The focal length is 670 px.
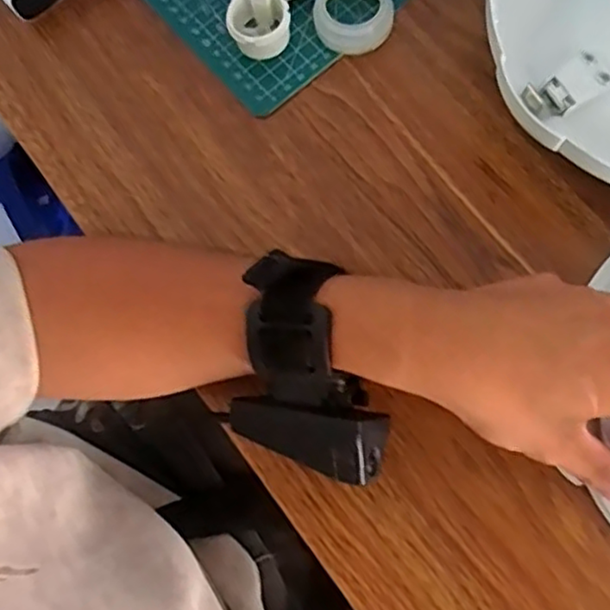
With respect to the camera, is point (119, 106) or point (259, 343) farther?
point (119, 106)

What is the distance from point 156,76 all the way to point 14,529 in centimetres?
24.5

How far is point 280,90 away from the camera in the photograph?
0.38 meters

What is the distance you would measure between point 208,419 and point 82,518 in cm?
15.4

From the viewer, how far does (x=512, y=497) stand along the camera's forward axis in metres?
0.33

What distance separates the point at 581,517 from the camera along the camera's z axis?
324mm

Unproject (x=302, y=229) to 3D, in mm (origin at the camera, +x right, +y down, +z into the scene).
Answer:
(-1, -41, 362)

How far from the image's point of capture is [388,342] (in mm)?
261

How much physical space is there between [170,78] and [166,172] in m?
0.06

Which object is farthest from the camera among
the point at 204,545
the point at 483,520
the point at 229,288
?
the point at 204,545

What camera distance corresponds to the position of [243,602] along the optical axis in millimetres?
424

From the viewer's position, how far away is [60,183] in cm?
37.9

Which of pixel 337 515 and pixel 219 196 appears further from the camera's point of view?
pixel 219 196

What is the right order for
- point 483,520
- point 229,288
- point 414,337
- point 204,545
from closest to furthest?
point 414,337 < point 229,288 < point 483,520 < point 204,545

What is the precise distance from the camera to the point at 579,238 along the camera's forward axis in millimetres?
347

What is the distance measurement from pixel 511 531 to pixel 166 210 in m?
0.24

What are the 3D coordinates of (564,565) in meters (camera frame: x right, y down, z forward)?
(0.123, 0.123, 0.320)

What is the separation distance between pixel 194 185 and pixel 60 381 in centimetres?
12.6

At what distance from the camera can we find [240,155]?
1.205 ft

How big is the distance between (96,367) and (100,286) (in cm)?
3.8

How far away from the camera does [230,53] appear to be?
376 millimetres

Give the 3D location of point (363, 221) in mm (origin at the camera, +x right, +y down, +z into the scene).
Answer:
(32, -45, 359)

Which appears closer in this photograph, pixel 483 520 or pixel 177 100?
pixel 483 520
